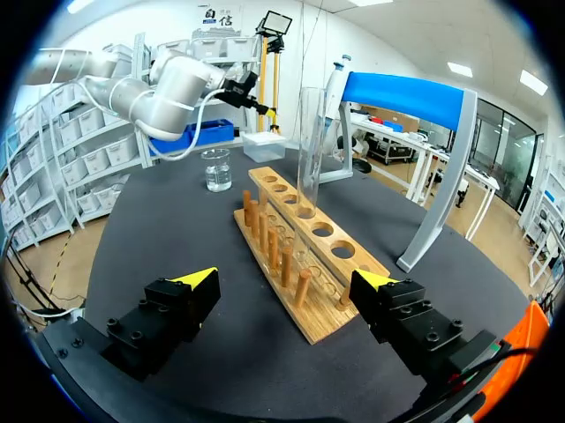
The camera is separated from the test tube at (x=309, y=150) by 15 cm.
For the wooden rack at (x=305, y=264) versus the spot at pixel (x=410, y=145), closer to the camera is the wooden rack at (x=305, y=264).
Seen from the camera, the spot at pixel (x=398, y=92) lies at a depth of 21 cm.
The Euclidean distance from the spot at pixel (x=398, y=92) to the spot at pixel (x=425, y=210) measures 29 cm.
The spot at pixel (x=207, y=112) sits 189 cm from the camera.
